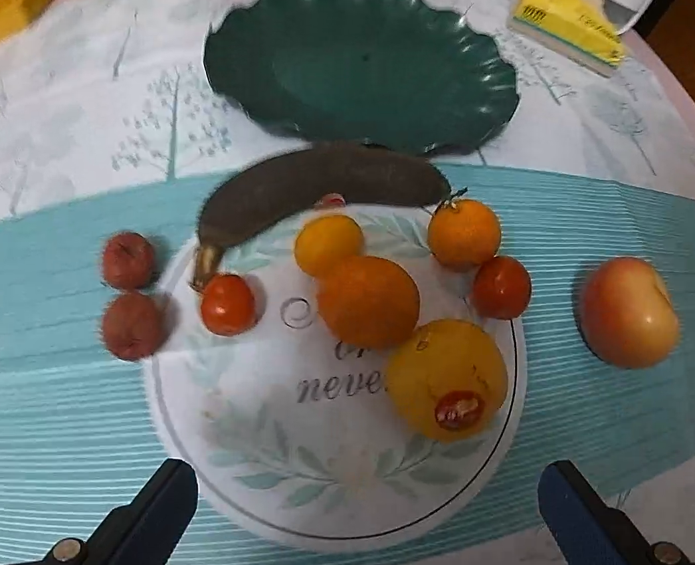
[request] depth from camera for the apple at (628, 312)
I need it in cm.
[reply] Roughly 18.4 centimetres from the viewpoint.
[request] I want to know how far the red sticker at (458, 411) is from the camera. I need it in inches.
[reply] Roughly 6.1 inches.
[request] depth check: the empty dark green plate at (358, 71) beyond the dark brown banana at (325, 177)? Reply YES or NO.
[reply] YES
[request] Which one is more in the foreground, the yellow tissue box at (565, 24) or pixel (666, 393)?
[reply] Pixel (666, 393) is closer.
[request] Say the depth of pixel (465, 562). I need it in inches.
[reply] It's about 6.6 inches away.
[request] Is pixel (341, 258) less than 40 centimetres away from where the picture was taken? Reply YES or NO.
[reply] YES
